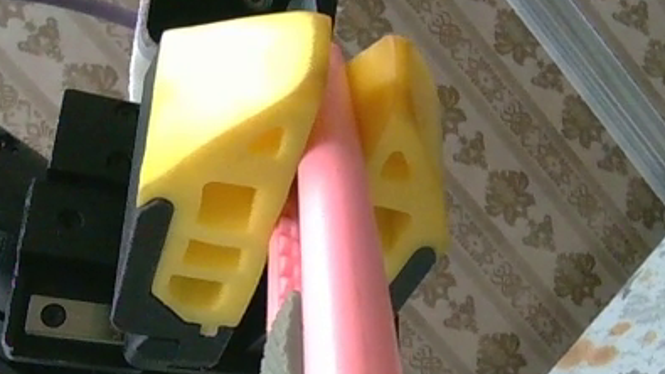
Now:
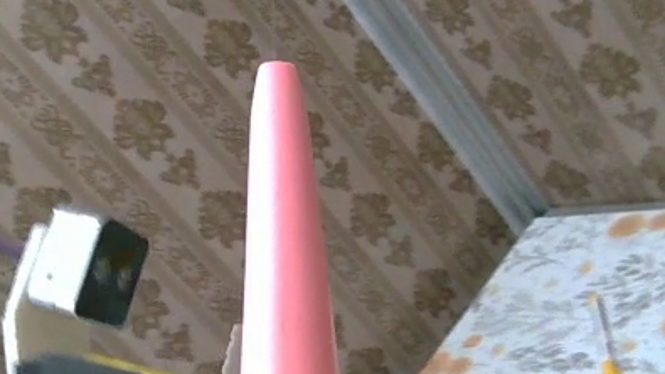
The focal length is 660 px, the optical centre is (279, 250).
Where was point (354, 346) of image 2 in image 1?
[486, 330]
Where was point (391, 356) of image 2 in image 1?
[527, 343]
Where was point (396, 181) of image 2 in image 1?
[537, 158]
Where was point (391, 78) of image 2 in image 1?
[534, 49]
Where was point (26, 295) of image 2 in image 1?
moved
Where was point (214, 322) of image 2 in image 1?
hidden
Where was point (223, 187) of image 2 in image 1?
hidden
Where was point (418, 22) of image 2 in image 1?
out of view
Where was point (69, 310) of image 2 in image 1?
moved
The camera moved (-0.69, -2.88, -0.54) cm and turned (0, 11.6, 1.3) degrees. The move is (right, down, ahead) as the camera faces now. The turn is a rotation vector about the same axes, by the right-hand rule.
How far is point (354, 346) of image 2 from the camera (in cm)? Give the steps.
Same point in image 1: (486, 330)
Lens distortion: small
Without the rotation = (486, 330) rotated by (0, -11.6, -1.3) degrees = (348, 324)
Disparity in y = 324 - 346 = -22 px
Pixels from centre = 324 - 250 = 74 px
Depth = (focal length * move down - pixels from centre * move ahead) / disparity = (660 * (-2.88) - 74 * (-0.54)) / (-22) = (-1900.8 - (-39.96)) / (-22) = -1860.84 / (-22) = 84.6 cm
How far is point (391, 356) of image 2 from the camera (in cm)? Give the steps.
Same point in image 1: (527, 343)
Lens distortion: small
Without the rotation = (527, 343) rotated by (0, -11.6, -1.3) degrees = (385, 334)
Disparity in y = 334 - 356 = -22 px
Pixels from centre = 334 - 250 = 84 px
Depth = (focal length * move down - pixels from centre * move ahead) / disparity = (660 * (-2.88) - 84 * (-0.54)) / (-22) = (-1900.8 - (-45.36)) / (-22) = -1855.44 / (-22) = 84.3 cm
